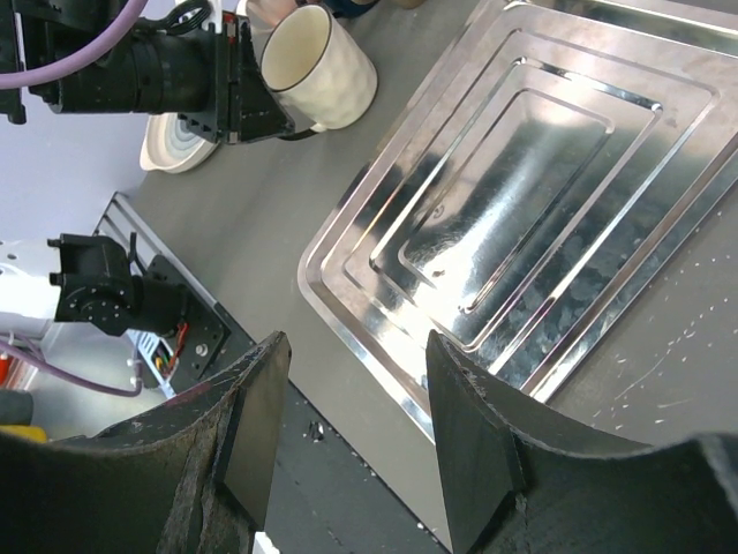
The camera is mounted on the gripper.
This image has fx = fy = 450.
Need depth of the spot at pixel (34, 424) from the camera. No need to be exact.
70 cm
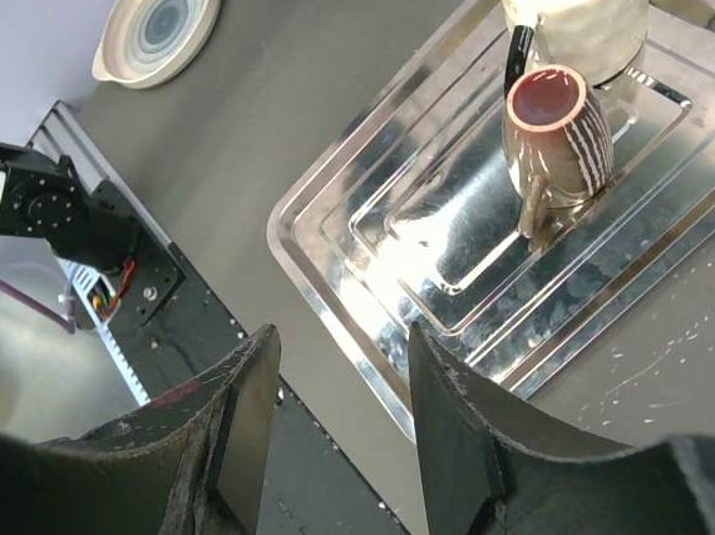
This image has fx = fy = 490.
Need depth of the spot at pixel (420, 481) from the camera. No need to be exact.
33 cm
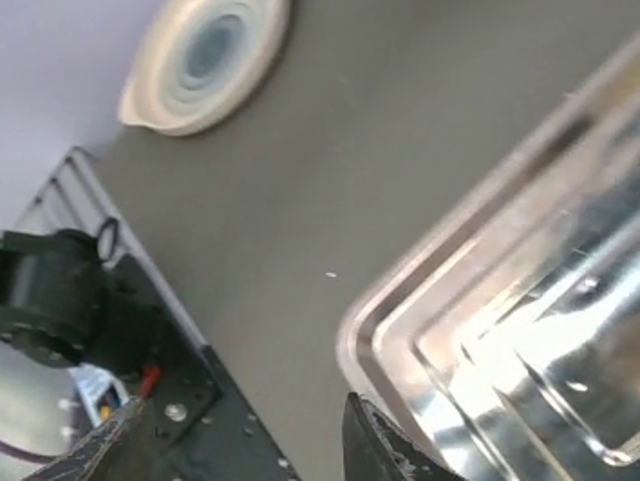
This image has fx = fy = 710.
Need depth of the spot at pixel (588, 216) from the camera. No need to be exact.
41 cm
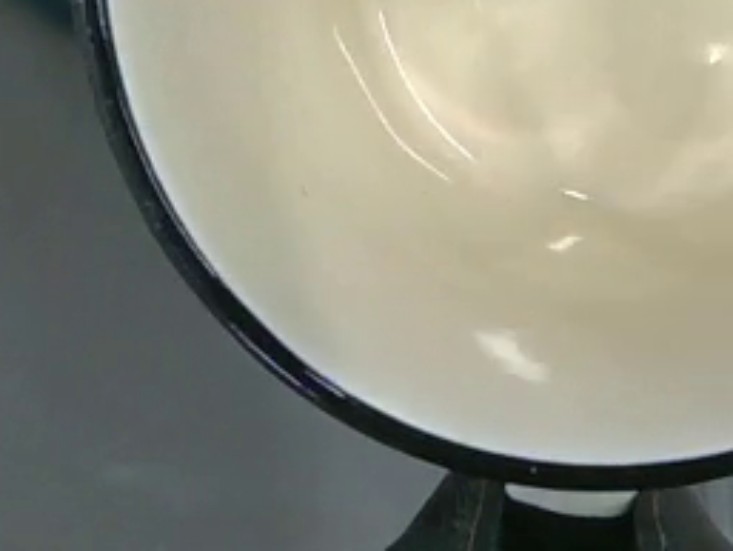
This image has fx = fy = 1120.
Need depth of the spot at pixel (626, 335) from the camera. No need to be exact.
12 cm
